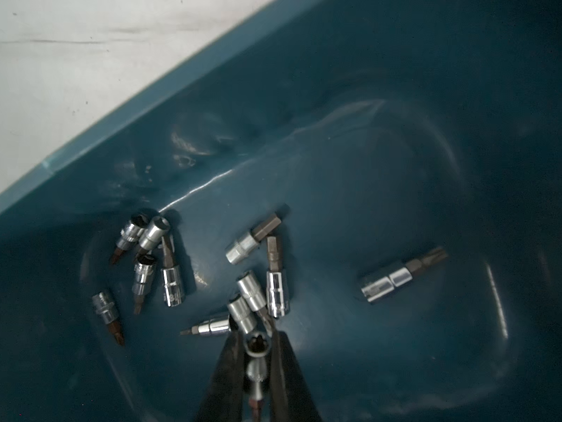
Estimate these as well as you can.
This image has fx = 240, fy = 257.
Q1. Can you tell how far the spot at pixel (227, 254) is from the camera? Roughly is fine. Don't use digits.
A1. One hundred twenty-five millimetres

Q2. Can you tell how far the spot at pixel (357, 249) is from the camera? Roughly is fine. Don't use digits.
A2. One hundred twenty-one millimetres

Q3. Can you tell how far the spot at pixel (186, 205) is from the camera? Roughly is fine. Don't use digits.
A3. One hundred thirty millimetres

Q4. Can you tell how far the spot at pixel (257, 305) is from the camera? Roughly is fine. Don't use digits.
A4. One hundred twenty-five millimetres

Q5. Can you tell how far the spot at pixel (357, 204) is from the camera? Roughly is fine. Don't use digits.
A5. One hundred eighteen millimetres

Q6. Can you tell how far the spot at pixel (443, 403) is from the camera? Roughly is fine. Don't use digits.
A6. One hundred twenty-six millimetres

